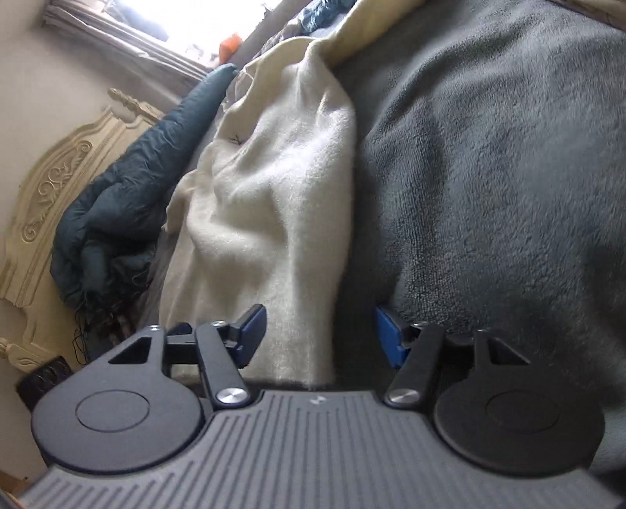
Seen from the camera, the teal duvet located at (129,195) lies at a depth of 35.5 inches.
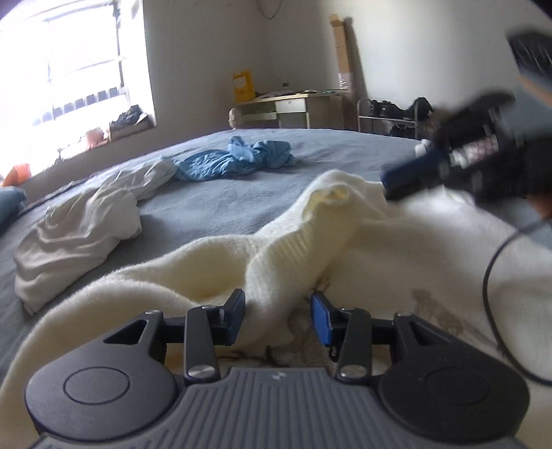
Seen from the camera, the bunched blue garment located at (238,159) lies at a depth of 20.5 inches.
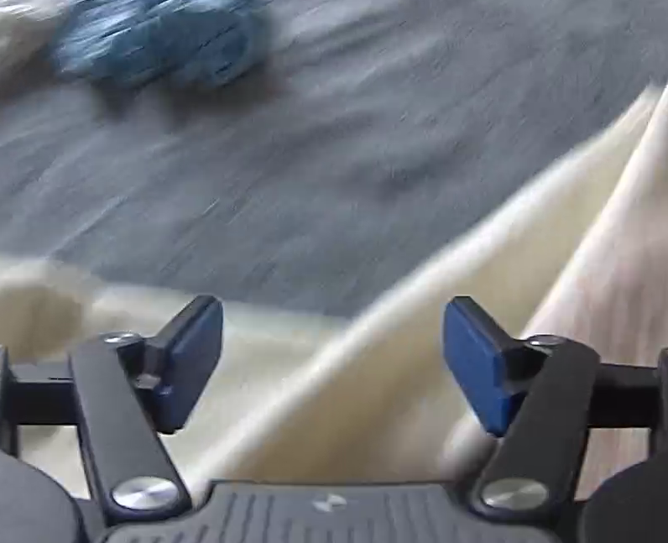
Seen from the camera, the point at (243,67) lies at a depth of 16.2 inches.
